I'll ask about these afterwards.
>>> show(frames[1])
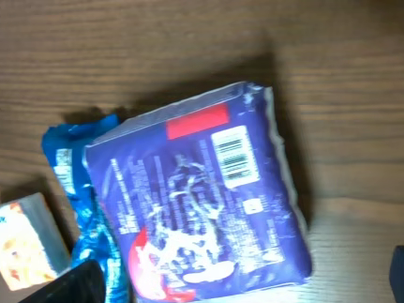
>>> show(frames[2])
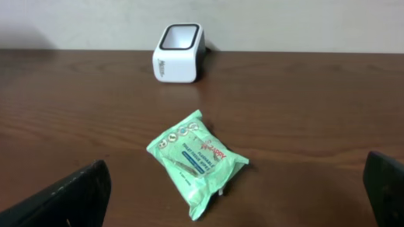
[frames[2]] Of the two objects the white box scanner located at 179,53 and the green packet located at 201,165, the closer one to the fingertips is the green packet.
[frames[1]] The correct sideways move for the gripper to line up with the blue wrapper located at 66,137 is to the left.
